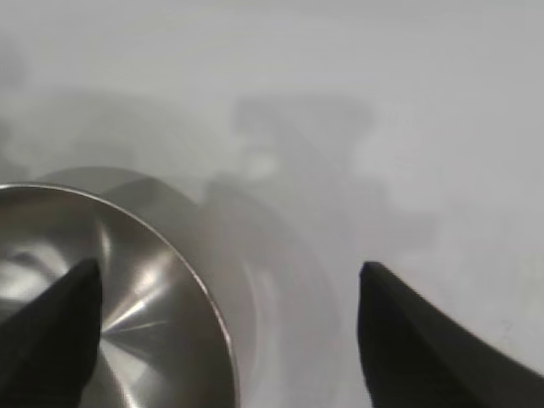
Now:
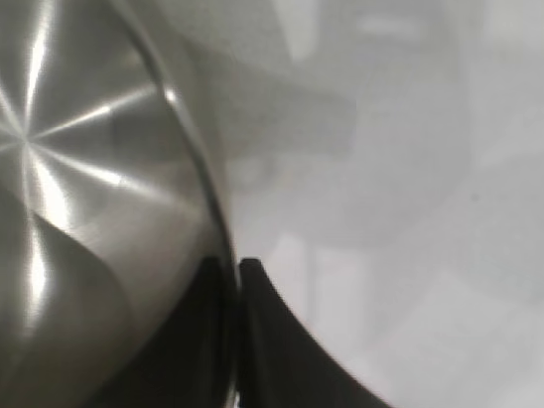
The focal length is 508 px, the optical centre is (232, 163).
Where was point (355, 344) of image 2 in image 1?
out of view
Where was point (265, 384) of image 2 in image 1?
on the gripper
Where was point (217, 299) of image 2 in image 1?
on the gripper
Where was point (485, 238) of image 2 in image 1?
[258, 369]
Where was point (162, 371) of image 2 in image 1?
on the gripper
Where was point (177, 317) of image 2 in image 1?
on the gripper
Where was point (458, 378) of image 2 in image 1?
out of view
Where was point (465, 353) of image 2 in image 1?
out of view
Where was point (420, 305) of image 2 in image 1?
out of view
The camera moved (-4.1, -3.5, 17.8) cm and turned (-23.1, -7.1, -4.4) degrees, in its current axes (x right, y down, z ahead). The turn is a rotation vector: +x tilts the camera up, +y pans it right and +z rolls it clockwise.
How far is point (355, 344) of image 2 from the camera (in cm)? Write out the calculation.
Same point in image 1: out of view, so can't triangulate
Depth by eye ≈ 23.3 cm
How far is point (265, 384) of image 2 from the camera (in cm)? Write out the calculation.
Same point in image 1: it moves with the camera, so can't triangulate
Depth by eye ≈ 7.3 cm
